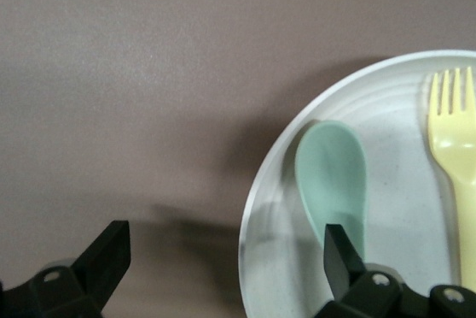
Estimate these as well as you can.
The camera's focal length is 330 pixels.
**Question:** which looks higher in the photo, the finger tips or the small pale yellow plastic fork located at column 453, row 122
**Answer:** In the photo, the small pale yellow plastic fork located at column 453, row 122 appears higher than the finger tips.

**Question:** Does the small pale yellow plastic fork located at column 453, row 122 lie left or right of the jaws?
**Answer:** From what I can see, right.

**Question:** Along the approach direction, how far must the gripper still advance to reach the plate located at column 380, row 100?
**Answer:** It's 21 mm.

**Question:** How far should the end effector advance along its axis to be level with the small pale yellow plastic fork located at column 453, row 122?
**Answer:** Something like 17 mm.

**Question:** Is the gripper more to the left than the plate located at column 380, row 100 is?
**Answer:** Yes.

